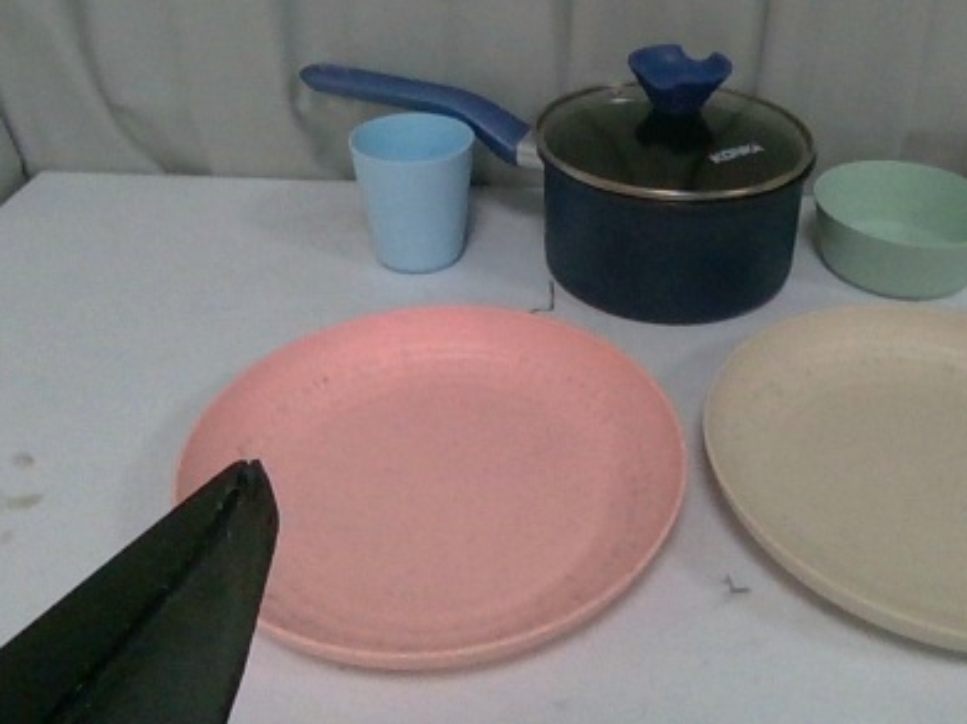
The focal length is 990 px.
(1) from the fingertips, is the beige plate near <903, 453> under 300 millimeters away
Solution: nope
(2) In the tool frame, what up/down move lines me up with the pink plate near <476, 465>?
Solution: 248 millimeters down
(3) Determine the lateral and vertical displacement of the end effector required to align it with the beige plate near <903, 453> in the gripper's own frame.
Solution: 157 millimeters to the right / 251 millimeters down
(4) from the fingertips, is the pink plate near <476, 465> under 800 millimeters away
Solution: yep
